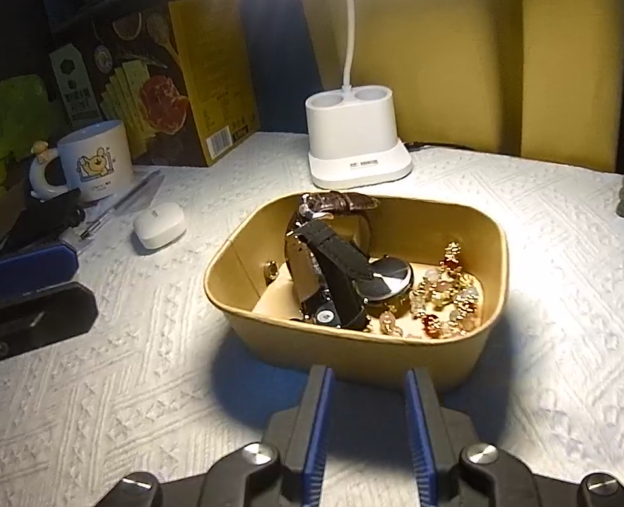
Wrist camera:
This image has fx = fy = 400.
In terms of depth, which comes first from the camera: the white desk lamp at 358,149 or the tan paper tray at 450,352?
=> tan paper tray
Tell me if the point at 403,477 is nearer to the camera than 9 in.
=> yes
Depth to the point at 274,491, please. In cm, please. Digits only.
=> 7.2
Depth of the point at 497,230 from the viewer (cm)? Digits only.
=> 21.3
